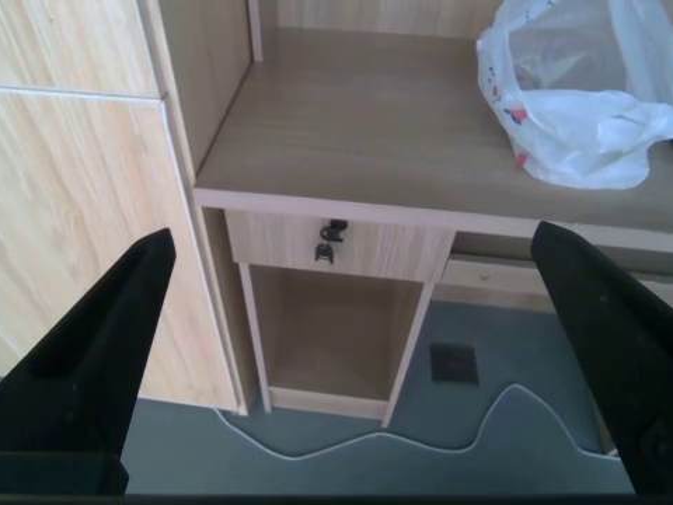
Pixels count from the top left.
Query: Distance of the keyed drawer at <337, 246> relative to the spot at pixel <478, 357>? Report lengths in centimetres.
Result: Roughly 69.3 cm
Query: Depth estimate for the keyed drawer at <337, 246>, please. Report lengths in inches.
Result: Roughly 23.1 in
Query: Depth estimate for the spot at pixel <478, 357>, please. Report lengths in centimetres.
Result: Roughly 113.2 cm
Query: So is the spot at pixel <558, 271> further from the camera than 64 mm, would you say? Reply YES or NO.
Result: YES
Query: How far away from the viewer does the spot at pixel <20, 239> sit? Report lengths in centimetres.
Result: Roughly 60.6 cm
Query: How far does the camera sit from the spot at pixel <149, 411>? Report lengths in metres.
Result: Roughly 0.983 m
